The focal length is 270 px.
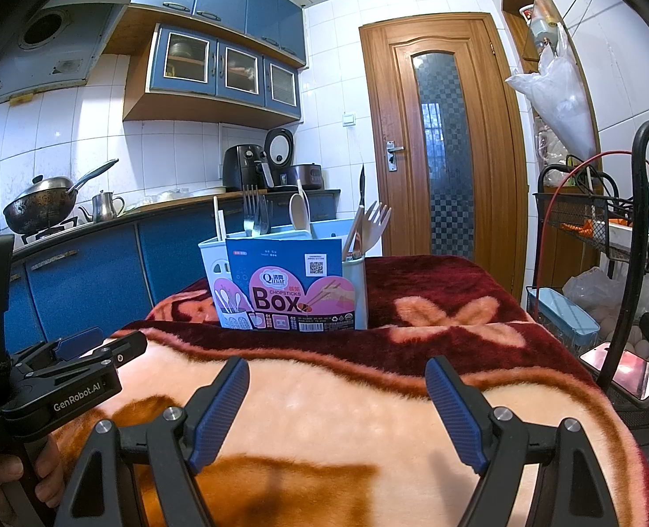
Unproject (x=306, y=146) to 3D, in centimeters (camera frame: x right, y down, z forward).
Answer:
(-12.6, -78.5, 169.7)

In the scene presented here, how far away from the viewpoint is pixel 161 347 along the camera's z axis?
0.871ft

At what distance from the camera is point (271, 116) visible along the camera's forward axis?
149.6 cm

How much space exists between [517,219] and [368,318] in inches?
51.79

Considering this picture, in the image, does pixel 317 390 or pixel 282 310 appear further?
pixel 282 310

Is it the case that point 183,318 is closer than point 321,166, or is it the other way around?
point 183,318

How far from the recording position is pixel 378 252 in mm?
1614

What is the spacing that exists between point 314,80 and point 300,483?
6.481 ft

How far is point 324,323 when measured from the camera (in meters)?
0.281

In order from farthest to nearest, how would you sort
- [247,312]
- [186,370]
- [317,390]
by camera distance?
[247,312], [186,370], [317,390]

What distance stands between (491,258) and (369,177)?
2.785 feet

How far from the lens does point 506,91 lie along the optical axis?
0.994 meters

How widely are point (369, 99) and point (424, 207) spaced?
0.730 meters

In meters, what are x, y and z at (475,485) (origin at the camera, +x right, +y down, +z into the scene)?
(0.076, 0.110, 0.085)

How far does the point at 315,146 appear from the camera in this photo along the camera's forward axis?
5.464 feet

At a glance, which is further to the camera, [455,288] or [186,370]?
[455,288]

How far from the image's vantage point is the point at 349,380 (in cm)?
19.6

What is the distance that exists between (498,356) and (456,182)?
1.352 meters

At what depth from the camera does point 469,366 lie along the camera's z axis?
18.5 cm

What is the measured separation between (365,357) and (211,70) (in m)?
1.419

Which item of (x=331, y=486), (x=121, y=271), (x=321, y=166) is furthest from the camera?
(x=321, y=166)

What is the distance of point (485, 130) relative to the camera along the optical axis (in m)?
1.133

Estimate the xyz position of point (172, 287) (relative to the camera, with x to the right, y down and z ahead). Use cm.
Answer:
(-49.2, 6.7, 77.4)
